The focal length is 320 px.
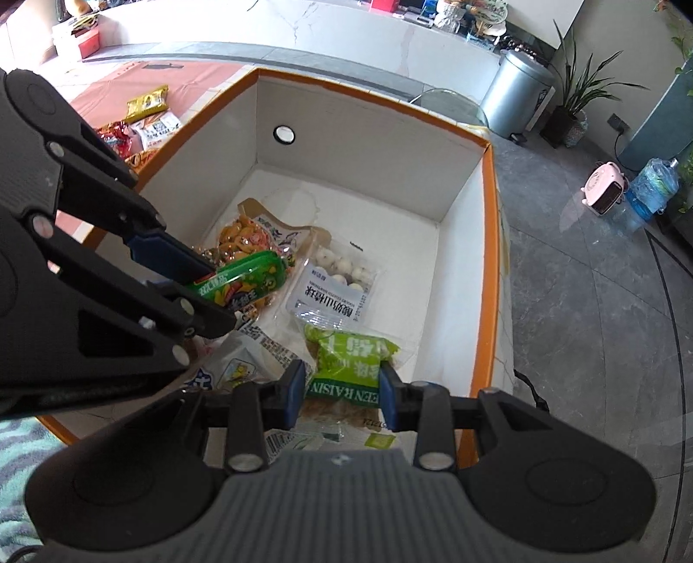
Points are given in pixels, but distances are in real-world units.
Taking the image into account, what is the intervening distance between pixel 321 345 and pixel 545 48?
1956mm

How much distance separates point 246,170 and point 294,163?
5.0cm

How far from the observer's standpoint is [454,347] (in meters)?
0.188

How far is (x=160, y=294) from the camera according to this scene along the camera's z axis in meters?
0.105

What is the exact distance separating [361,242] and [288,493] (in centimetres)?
26.4

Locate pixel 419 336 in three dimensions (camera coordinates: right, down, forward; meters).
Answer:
(0.065, 0.038, 0.266)

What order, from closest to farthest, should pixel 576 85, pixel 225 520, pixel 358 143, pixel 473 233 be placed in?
pixel 225 520 → pixel 473 233 → pixel 358 143 → pixel 576 85

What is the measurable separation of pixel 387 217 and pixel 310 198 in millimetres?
79

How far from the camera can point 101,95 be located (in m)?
0.365

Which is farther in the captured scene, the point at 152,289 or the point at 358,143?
the point at 358,143

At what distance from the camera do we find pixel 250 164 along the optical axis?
12.15 inches

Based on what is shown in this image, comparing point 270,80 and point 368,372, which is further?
point 270,80

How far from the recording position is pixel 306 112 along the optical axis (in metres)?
0.257

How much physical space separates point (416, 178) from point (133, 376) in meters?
0.282

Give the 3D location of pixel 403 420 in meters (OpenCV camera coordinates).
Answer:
(0.019, 0.039, 0.092)

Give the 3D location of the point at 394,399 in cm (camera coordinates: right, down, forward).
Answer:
(1.7, 3.5, 9.9)

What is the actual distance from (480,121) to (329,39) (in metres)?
0.841

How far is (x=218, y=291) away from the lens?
0.151 metres

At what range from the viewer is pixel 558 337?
0.795m

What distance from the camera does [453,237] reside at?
266 mm

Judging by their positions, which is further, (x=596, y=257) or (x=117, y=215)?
(x=596, y=257)

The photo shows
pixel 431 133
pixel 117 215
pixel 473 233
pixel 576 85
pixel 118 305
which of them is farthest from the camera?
pixel 576 85

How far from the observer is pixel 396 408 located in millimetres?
95
